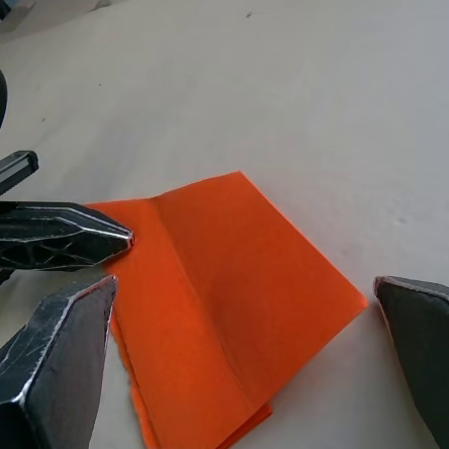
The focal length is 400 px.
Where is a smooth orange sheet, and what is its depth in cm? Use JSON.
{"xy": [228, 302], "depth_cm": 12.3}
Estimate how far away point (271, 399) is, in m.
0.105
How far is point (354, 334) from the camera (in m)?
0.103
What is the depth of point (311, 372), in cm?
10.1
